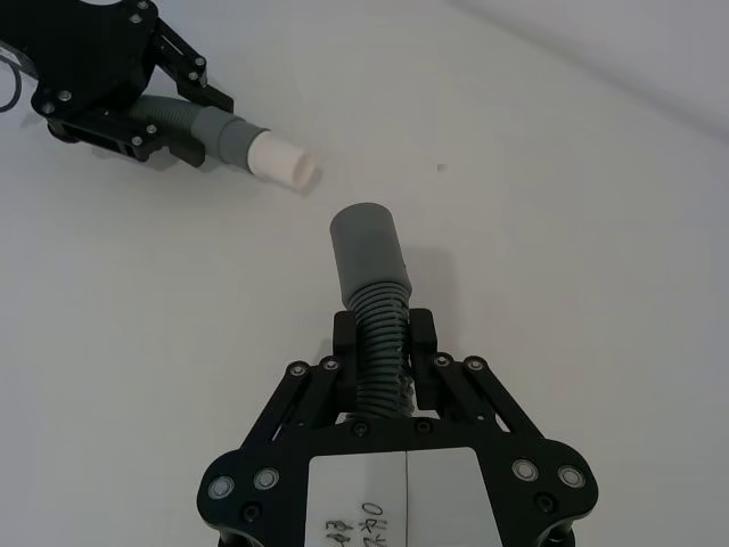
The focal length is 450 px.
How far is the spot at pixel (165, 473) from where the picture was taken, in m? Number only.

0.179

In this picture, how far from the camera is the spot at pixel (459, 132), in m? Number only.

0.266

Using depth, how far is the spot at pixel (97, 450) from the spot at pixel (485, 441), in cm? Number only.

16.1

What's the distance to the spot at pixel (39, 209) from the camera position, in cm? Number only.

24.2

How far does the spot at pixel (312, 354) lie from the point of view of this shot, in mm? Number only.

202

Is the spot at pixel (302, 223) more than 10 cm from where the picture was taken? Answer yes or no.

Yes

